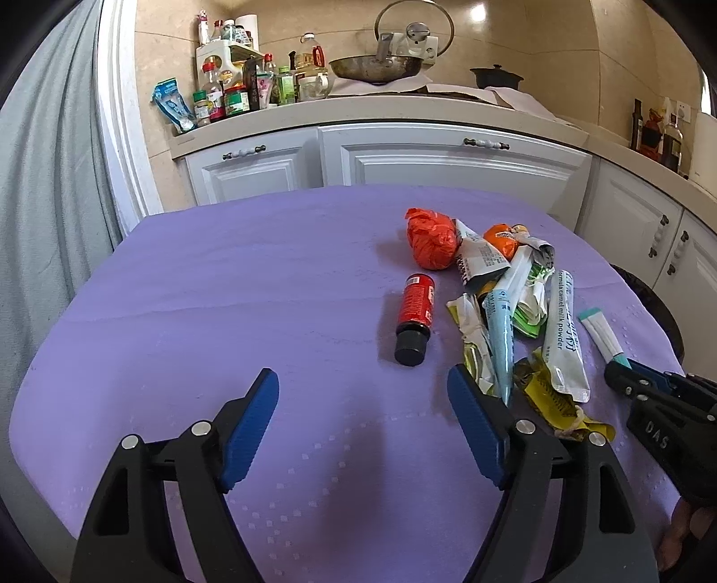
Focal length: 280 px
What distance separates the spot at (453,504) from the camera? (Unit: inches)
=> about 3.9 inches
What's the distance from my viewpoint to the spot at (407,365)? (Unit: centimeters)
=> about 16.6 centimeters
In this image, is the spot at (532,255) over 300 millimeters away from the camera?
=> no
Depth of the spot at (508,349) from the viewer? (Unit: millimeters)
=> about 138 millimeters
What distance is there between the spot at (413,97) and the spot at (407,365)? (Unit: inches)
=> about 23.7 inches
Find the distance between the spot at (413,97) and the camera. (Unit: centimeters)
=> about 48.9 centimeters
